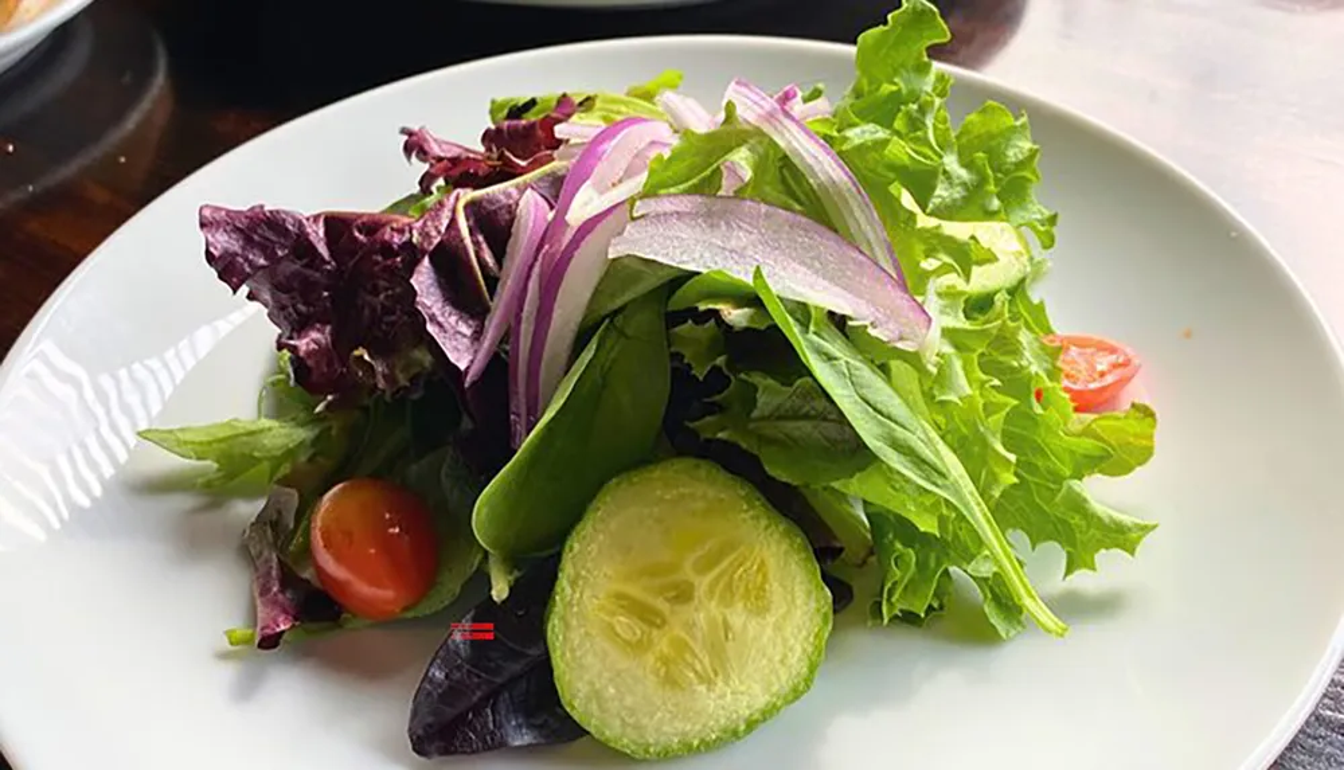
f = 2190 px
[request] Estimate the real-world distance between the cherry tomato located at column 374, row 547 and the purple lettuce leaf located at column 372, row 284. Give it in inches. No need to be exact.
[reply] 2 inches or so.
[request] Tell me the distance from the viewpoint to the arugula leaf located at column 902, row 440. Give it in inches. No need to be exact.
[reply] Depth: 13 inches.
[request] Find the depth of the sliced red onion located at column 571, row 266. Give it in inches. No need to be exact.
[reply] Somewhere near 14 inches.
